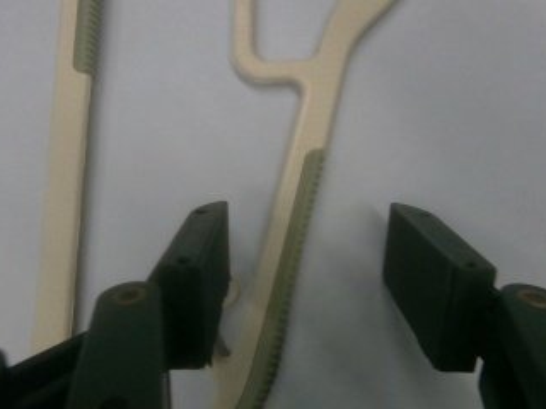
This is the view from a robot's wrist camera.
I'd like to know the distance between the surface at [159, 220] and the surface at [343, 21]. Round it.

around 0.09 metres

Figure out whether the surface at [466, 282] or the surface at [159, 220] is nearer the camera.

the surface at [466, 282]

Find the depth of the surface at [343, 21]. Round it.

around 0.12 metres

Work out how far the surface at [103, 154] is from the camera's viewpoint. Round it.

around 0.12 metres

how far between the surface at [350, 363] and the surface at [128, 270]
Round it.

around 0.07 metres

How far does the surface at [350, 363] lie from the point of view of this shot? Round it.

around 0.11 metres

